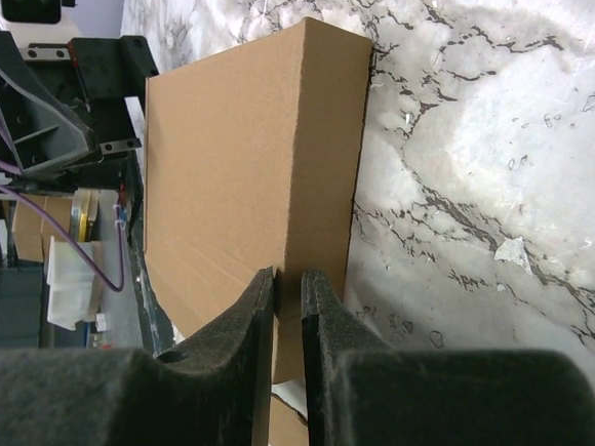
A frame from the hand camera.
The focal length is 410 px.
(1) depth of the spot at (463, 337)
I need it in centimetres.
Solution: 11.5 cm or so.
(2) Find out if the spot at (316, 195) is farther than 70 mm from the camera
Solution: yes
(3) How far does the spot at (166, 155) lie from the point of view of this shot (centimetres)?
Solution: Its depth is about 25.8 cm.
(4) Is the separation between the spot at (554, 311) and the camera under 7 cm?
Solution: no
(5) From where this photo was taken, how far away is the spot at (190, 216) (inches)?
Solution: Roughly 8.9 in from the viewpoint.
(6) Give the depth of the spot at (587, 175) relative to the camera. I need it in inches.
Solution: Maybe 3.5 in.
